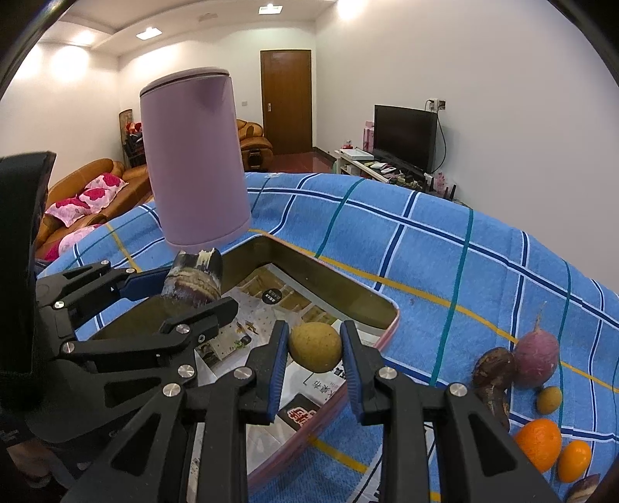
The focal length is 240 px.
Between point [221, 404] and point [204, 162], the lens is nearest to point [221, 404].
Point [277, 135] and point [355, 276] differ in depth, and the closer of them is point [355, 276].
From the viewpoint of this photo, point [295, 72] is 3.079 m away.
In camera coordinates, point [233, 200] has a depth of 0.285 m.
